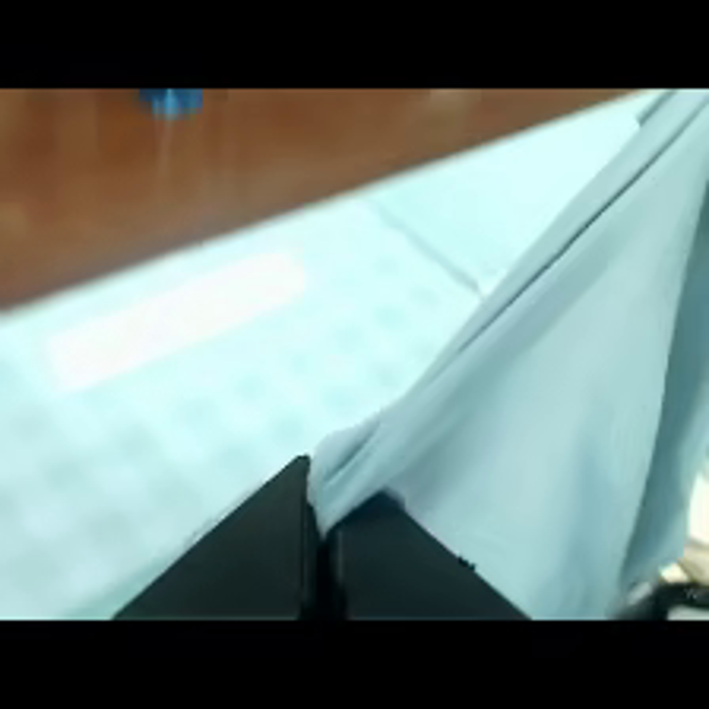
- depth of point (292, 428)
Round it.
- About 0.79 m from the camera.
